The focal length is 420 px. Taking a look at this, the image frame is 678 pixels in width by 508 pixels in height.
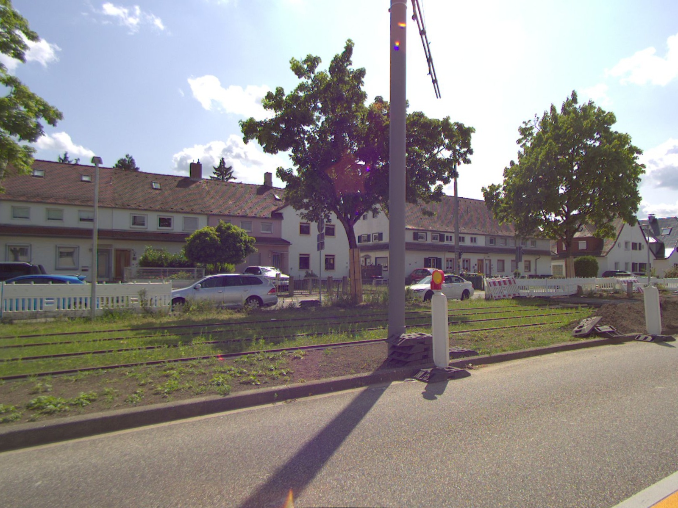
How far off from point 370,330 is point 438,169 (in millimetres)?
10213

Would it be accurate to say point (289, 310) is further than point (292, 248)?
No

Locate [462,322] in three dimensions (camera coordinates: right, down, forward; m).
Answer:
(3.38, 1.81, 11.32)

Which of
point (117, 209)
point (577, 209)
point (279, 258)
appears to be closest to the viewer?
point (577, 209)

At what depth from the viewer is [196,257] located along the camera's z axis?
23292 millimetres

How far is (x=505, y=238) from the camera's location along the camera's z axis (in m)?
50.4

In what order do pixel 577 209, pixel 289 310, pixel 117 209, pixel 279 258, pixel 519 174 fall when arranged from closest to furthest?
pixel 289 310
pixel 519 174
pixel 577 209
pixel 117 209
pixel 279 258

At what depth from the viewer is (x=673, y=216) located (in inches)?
2646

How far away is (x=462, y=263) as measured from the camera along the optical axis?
4659cm

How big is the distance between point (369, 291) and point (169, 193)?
20842 millimetres

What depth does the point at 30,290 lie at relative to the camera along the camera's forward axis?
11.8 metres

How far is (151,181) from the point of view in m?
33.3

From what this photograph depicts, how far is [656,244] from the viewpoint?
65.0m

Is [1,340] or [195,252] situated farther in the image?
[195,252]

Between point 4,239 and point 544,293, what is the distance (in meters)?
32.1

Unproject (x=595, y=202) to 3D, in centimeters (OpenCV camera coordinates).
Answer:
(1514, -293, 2447)

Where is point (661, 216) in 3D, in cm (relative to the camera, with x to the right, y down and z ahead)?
(5343, -604, 6847)

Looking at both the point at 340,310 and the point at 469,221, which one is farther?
the point at 469,221

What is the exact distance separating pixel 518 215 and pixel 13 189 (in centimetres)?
3250

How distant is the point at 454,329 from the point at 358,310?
466 cm

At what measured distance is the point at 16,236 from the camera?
26.2 m

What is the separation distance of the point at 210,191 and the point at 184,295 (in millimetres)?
22388

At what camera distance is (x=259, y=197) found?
3687 cm
